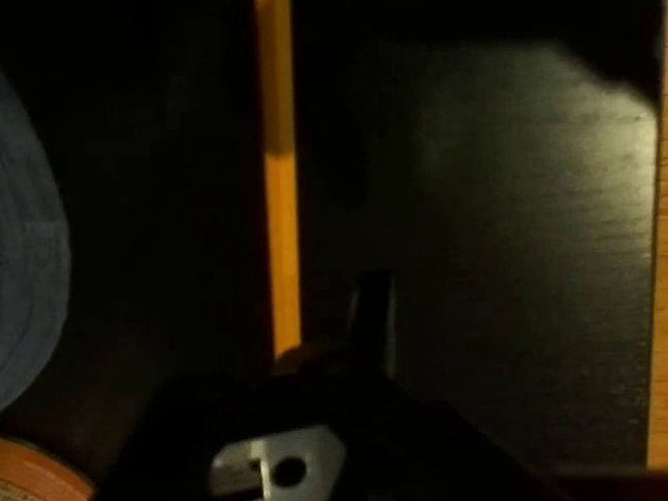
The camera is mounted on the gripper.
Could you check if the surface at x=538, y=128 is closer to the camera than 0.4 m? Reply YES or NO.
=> YES.
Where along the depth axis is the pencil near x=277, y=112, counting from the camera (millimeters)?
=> Approximately 176 mm.
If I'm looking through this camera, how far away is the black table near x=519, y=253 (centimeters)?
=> Approximately 19.2 cm.
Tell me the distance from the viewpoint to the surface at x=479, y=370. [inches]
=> Approximately 8.6 in.
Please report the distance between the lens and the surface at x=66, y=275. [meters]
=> Approximately 0.154 m.
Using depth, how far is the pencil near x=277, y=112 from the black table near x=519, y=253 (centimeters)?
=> Approximately 7.2 cm.
